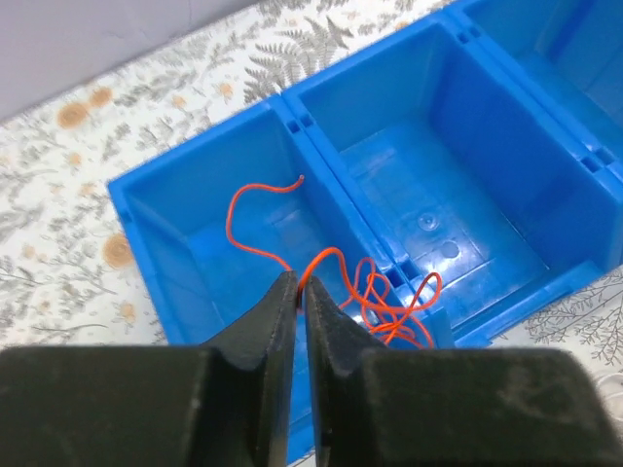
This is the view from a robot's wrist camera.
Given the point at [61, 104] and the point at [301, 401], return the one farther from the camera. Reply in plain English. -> When the point at [61, 104] and the point at [301, 401] are compared by camera distance, the farther is the point at [61, 104].
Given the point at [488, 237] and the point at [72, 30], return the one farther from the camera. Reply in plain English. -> When the point at [488, 237] and the point at [72, 30] are compared by camera distance, the farther is the point at [72, 30].
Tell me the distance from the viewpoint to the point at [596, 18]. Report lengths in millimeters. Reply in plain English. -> The point at [596, 18] lies at roughly 345 mm from the camera.
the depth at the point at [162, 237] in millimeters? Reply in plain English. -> The range from the camera to the point at [162, 237] is 313 mm.
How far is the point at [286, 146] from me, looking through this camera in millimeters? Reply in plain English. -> The camera sees the point at [286, 146] at a depth of 323 mm.
